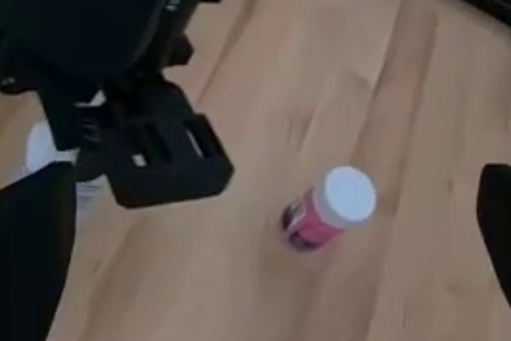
Query: The bottle @ 335,205 — how wide is it in reality?
Result: 3.4 centimeters.
